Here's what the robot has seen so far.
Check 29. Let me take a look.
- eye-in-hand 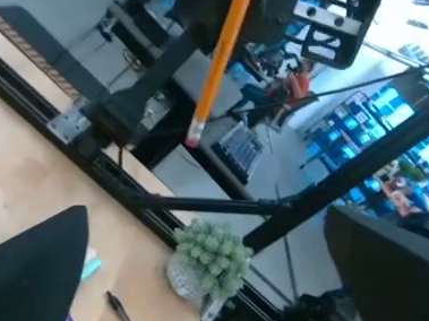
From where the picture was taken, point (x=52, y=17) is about 294.4 cm away.
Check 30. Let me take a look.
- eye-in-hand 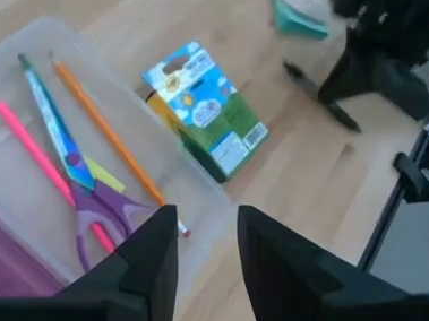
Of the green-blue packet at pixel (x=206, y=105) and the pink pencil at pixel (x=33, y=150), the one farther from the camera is the green-blue packet.
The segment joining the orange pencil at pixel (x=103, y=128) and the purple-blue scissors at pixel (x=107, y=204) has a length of 6.6 cm.
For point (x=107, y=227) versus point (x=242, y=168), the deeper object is point (x=242, y=168).
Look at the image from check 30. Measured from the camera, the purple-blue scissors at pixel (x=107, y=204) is 26.5 cm away.
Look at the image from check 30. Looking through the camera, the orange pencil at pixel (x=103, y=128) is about 29.3 cm away.
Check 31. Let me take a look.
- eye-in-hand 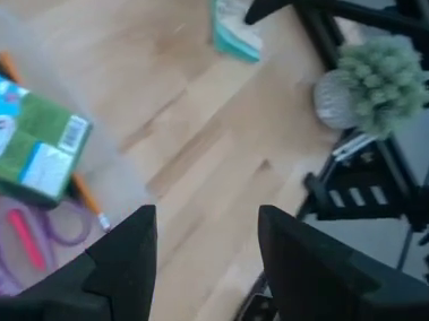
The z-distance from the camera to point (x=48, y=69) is 31.5 cm.
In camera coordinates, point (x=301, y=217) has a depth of 52.8 cm.
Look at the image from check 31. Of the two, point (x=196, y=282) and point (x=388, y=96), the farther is point (x=388, y=96).
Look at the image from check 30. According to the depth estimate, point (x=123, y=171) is 29.8 cm from the camera.
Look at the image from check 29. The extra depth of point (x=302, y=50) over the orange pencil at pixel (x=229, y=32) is 7.2 cm.
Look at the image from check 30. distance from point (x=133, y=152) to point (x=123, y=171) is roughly 1.9 cm
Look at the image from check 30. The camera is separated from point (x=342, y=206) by 42.9 cm.
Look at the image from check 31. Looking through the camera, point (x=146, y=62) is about 39.1 cm away.
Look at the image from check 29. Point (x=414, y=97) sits 465.4 cm from the camera.
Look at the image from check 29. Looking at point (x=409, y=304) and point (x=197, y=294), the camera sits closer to point (x=409, y=304).
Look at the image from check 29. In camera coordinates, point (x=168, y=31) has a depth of 105.8 cm.
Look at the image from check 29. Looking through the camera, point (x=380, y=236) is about 8.8 cm away.
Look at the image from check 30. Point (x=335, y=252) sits 40.7 cm from the camera.
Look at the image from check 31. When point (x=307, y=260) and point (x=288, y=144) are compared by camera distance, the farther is point (x=288, y=144).
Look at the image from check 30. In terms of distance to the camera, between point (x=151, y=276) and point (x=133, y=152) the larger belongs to point (x=133, y=152).
